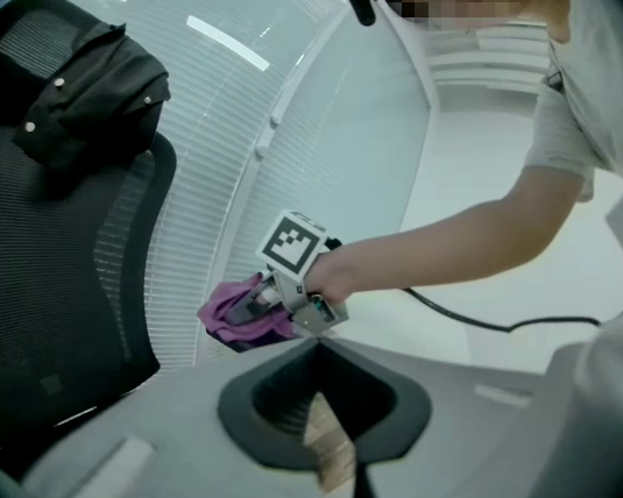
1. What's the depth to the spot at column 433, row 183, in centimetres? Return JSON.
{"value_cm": 122.9}
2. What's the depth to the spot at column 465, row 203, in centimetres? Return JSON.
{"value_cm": 106.0}
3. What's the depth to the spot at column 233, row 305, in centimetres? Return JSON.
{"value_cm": 23.0}
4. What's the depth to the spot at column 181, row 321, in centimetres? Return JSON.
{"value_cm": 43.0}
